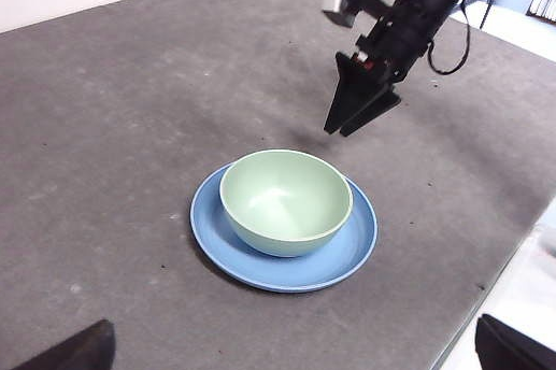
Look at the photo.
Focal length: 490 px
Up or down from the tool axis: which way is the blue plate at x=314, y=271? down
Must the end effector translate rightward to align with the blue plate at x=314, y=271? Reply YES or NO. YES
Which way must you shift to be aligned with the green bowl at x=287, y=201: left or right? left
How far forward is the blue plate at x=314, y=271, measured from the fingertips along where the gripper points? 13.5 inches
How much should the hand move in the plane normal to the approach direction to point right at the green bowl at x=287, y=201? 0.5 inches to the left, then 4.5 inches down
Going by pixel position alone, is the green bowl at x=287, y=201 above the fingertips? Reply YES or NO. YES
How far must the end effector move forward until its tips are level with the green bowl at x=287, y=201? 16.8 inches
